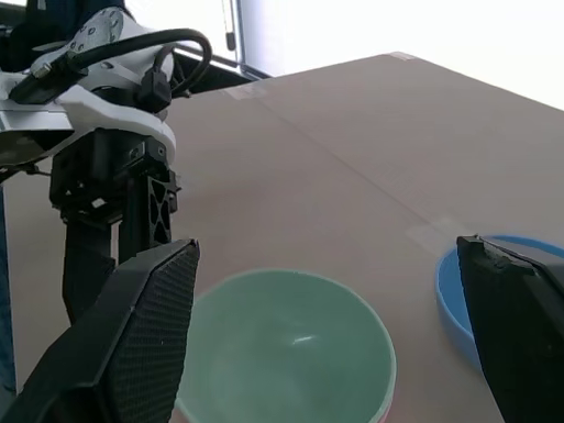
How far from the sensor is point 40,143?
0.664 ft

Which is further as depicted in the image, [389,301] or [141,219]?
[389,301]

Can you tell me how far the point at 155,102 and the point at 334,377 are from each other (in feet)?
0.69

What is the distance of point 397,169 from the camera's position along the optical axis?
0.53m

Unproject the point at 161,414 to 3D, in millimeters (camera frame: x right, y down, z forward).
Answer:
(-21, 35, 76)

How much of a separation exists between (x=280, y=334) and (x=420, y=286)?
137mm

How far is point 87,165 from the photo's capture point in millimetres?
228

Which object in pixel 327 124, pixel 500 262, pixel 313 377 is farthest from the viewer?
pixel 327 124

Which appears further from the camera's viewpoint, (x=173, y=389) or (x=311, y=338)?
(x=311, y=338)

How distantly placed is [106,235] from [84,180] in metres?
0.04

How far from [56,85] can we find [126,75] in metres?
0.07

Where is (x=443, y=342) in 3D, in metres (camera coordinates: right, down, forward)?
(0.124, 0.100, 0.329)

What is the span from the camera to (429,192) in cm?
48.8

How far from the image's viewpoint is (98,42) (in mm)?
223

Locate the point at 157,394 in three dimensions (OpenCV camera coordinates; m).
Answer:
(-0.021, 0.031, 0.074)

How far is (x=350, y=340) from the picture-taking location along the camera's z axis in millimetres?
285

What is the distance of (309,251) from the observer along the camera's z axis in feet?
1.36

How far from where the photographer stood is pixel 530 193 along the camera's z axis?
47.9 cm

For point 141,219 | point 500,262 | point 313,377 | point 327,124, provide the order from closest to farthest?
point 500,262
point 141,219
point 313,377
point 327,124

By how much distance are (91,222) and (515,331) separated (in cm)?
23.2

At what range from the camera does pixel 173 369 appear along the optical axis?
8.2cm

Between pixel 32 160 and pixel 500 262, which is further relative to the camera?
pixel 32 160

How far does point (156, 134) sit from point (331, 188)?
28.3 centimetres
